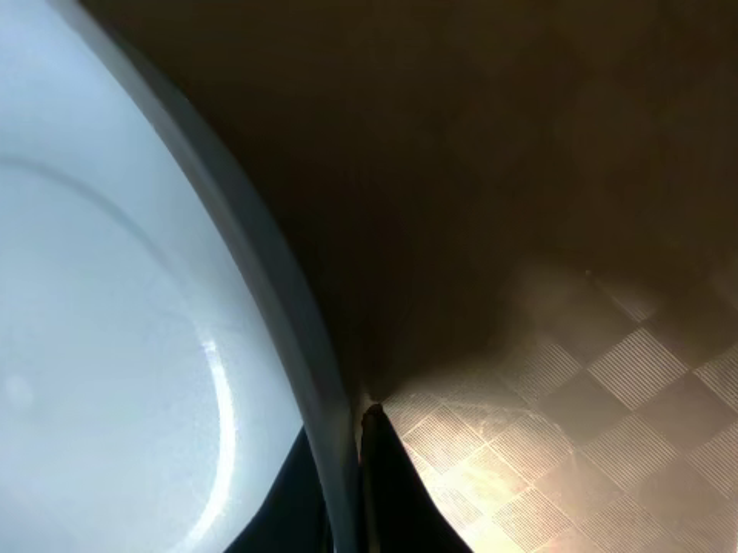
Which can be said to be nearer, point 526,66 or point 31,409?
point 526,66

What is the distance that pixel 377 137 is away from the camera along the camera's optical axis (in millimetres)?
93

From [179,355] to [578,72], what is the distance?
95 mm

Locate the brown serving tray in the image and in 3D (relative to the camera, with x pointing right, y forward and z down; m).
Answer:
(617, 401), at (0.047, 0.097, 0.024)

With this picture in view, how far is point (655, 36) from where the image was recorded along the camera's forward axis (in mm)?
82

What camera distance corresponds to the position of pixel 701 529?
10.0cm

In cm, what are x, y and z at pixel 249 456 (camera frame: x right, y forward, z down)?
(-2.7, 11.1, 4.1)

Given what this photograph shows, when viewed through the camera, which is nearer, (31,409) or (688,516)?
(688,516)

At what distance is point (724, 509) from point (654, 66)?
82 mm

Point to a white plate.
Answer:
[31,307]

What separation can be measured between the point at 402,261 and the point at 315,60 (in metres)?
0.04

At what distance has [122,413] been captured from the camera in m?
0.12

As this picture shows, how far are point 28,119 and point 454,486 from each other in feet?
0.39

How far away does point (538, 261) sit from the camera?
9.3 cm

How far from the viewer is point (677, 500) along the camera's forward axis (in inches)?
3.92

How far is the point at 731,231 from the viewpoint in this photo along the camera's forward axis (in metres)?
0.09

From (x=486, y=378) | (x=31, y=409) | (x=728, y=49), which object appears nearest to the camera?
(x=728, y=49)

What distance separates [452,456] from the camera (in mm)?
106

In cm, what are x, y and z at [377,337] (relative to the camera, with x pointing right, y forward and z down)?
(0.2, 10.2, 1.2)
